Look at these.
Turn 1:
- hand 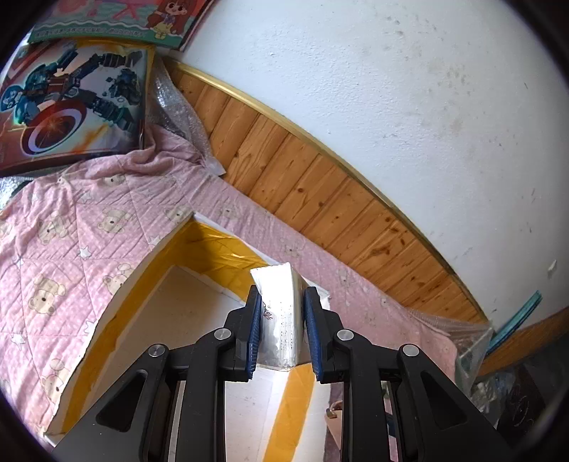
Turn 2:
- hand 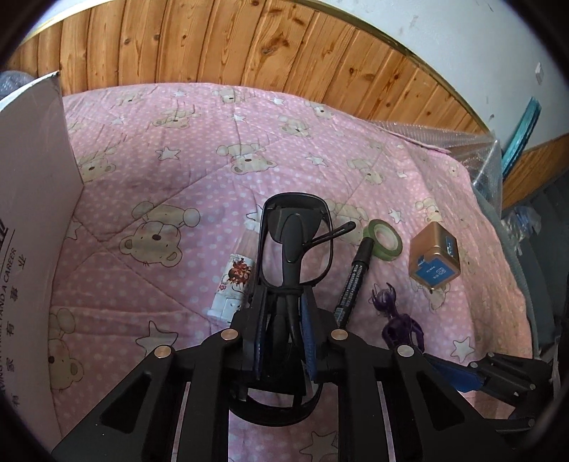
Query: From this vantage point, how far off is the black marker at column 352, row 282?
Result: 165 mm
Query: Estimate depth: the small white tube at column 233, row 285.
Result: 137 mm
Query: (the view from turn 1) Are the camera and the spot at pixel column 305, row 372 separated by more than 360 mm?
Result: Nope
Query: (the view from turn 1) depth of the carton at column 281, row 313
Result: 98 mm
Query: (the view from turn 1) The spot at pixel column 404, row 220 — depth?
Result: 543 mm
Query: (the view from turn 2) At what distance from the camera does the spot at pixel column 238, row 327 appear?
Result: 86 mm
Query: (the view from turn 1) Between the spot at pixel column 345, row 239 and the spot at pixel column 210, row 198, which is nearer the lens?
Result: The spot at pixel column 210, row 198
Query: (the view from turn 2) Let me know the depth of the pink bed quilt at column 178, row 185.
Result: 181 mm
